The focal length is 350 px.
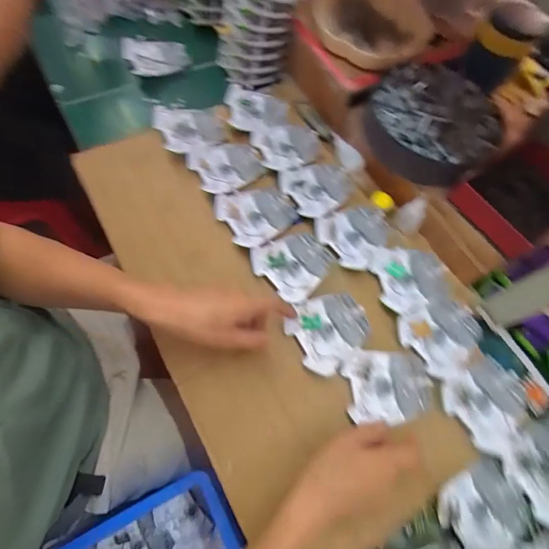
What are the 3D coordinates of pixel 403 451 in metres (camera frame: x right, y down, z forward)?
(0.138, 0.190, 0.381)

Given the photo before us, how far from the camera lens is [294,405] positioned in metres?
0.446

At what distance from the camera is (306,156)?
59.9cm

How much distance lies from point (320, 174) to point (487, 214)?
0.259 meters

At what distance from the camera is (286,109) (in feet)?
2.032

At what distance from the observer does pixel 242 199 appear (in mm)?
550

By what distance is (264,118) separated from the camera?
622 mm

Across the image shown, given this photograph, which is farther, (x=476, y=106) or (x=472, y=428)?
(x=476, y=106)

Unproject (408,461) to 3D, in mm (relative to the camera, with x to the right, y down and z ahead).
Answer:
(141, 197, 373)

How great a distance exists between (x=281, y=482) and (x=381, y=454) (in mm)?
118

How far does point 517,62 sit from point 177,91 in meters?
0.595

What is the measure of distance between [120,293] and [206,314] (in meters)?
0.098

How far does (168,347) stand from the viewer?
17.95 inches

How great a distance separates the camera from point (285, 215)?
1.813 ft

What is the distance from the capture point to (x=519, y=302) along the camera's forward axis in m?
0.435

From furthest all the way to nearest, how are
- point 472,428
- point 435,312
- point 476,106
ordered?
point 476,106 > point 435,312 > point 472,428

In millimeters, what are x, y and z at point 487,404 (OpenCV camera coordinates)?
(278, 170, 463)

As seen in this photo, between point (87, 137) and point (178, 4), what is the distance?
328mm

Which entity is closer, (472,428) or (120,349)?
(472,428)

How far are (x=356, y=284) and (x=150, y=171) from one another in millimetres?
366

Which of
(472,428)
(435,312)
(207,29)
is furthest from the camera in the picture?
(207,29)

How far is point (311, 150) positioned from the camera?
0.602 metres
